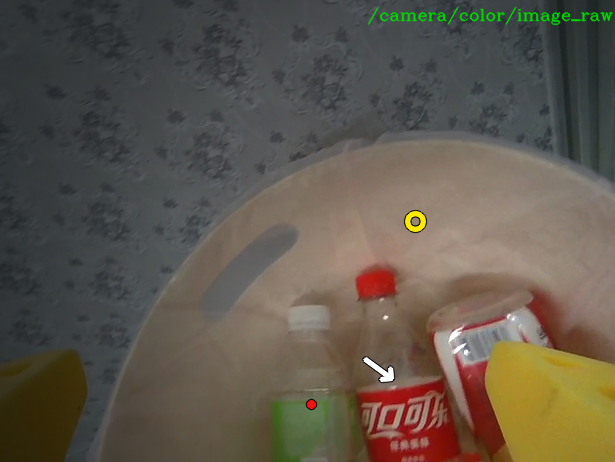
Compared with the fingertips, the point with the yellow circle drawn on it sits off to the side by 0.09 meters to the right.
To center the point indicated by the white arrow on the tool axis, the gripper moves 0.07 meters to the right and 0.15 meters down.
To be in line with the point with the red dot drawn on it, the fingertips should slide 0.02 meters to the right.
